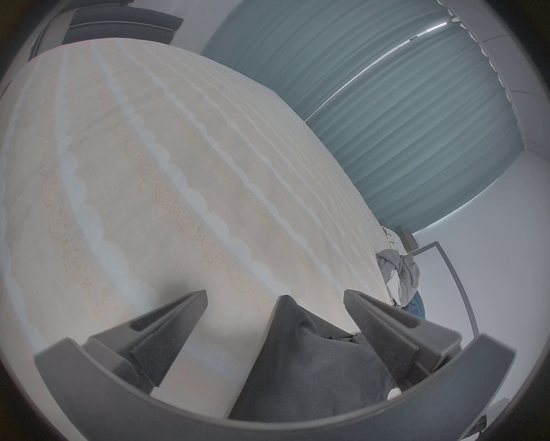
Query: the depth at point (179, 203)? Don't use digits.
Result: four inches
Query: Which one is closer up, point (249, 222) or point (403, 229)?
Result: point (249, 222)
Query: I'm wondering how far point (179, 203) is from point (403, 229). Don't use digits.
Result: eighty-one inches
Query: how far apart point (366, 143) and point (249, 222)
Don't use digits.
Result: sixty inches
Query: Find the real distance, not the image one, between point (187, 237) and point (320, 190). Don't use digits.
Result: thirteen inches
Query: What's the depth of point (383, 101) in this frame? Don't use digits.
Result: thirty-five inches
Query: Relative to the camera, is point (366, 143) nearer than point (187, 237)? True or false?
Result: false
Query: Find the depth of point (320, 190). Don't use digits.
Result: fourteen inches
